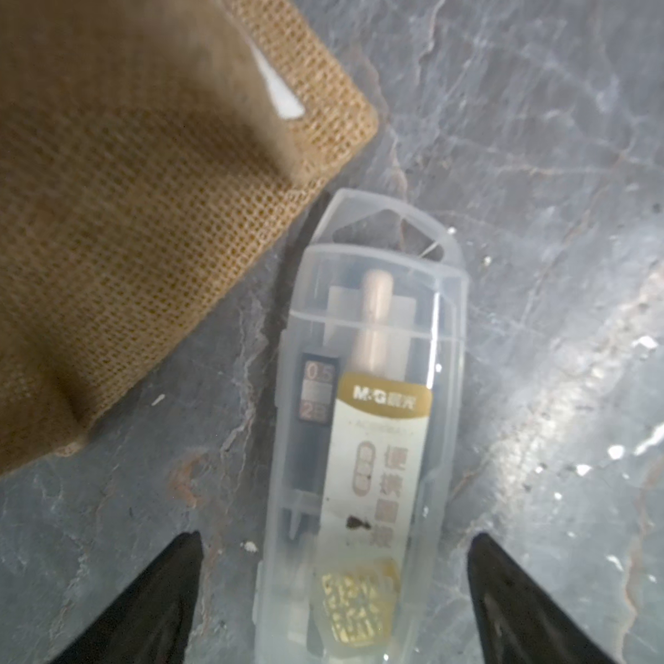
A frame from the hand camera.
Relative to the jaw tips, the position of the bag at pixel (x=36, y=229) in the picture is higher.
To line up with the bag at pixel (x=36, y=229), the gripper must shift left.
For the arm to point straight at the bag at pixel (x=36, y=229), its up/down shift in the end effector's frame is 7.2 cm up.
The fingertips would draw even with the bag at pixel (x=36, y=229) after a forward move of 1.2 cm.
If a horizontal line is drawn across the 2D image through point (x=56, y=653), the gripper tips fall above it.
